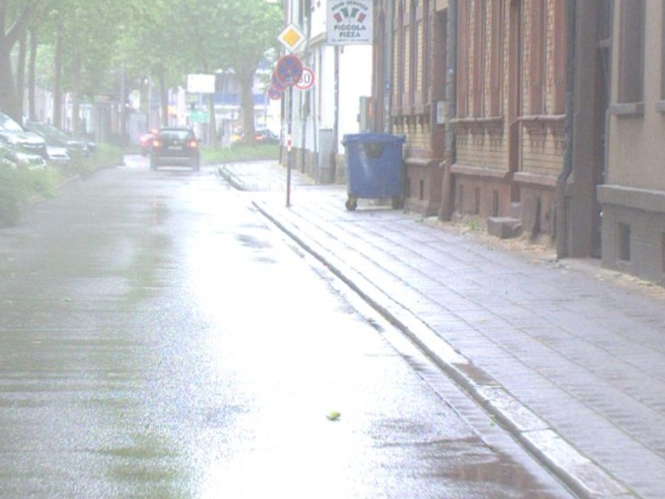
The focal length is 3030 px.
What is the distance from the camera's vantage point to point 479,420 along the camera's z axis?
49.9ft

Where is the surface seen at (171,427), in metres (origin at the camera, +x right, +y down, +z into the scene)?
(-0.76, 0.83, 14.26)

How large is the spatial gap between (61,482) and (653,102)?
15995 mm

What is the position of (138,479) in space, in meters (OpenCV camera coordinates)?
(-0.78, 0.92, 12.19)

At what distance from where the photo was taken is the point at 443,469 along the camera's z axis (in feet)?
42.8

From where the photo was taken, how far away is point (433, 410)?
15670mm

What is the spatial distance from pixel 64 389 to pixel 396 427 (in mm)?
2445

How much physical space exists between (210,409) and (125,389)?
1156 mm

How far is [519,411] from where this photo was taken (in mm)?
15364

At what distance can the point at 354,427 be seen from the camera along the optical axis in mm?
14591

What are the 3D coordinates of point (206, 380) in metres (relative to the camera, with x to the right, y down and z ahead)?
(-0.71, 0.73, 16.95)

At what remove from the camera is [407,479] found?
1238 cm

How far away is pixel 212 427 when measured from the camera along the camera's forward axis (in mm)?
14370

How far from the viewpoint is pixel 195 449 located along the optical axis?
13553 millimetres

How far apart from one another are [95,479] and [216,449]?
146 centimetres

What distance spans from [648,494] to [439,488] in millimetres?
871

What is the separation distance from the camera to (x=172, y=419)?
14.5 metres
